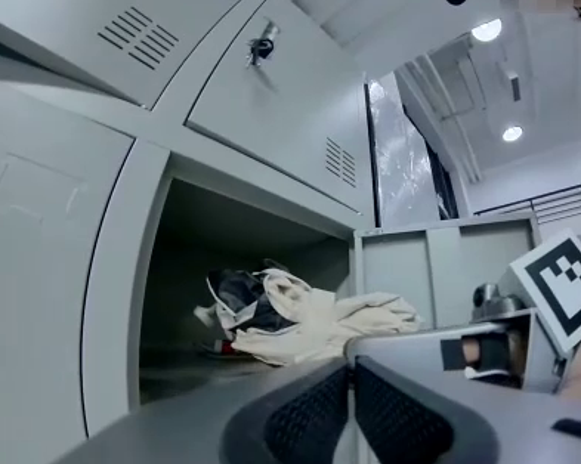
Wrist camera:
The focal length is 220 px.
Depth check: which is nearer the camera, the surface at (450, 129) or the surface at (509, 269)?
The surface at (509, 269)
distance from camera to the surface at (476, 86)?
290.8 cm
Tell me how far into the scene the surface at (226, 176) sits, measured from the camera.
20.9 cm
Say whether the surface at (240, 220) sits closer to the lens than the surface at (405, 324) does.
No
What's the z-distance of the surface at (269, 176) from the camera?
23.5 cm
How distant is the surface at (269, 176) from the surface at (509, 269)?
22.9 cm
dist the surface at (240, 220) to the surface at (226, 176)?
11.1 cm
